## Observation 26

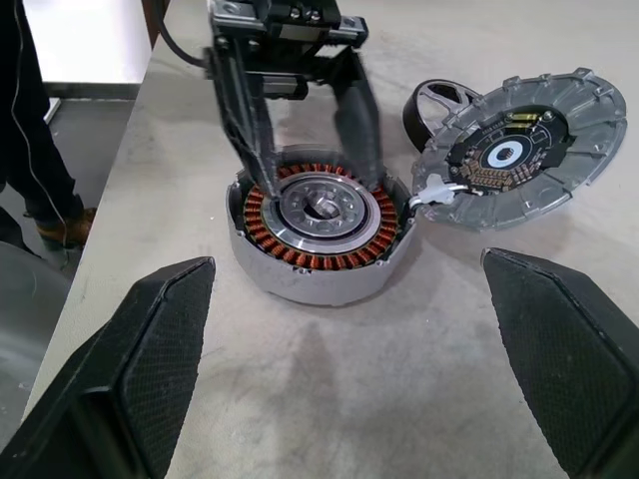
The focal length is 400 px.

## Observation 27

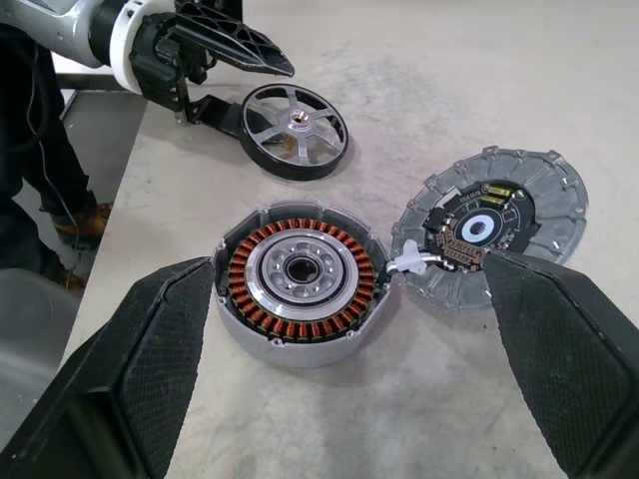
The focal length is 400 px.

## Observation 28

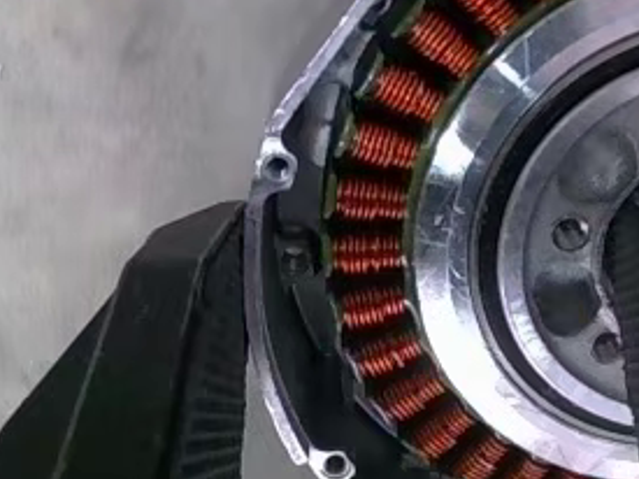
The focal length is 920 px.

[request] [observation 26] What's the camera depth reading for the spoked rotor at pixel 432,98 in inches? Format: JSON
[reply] {"answer_in": 10.5}
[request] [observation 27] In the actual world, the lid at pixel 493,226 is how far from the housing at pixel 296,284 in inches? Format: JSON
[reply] {"answer_in": 3.9}
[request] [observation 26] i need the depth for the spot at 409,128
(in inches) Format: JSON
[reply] {"answer_in": 10.3}
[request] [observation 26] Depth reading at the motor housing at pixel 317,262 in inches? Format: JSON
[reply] {"answer_in": 6.8}
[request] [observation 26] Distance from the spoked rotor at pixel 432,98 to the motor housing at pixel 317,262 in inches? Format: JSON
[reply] {"answer_in": 6.4}
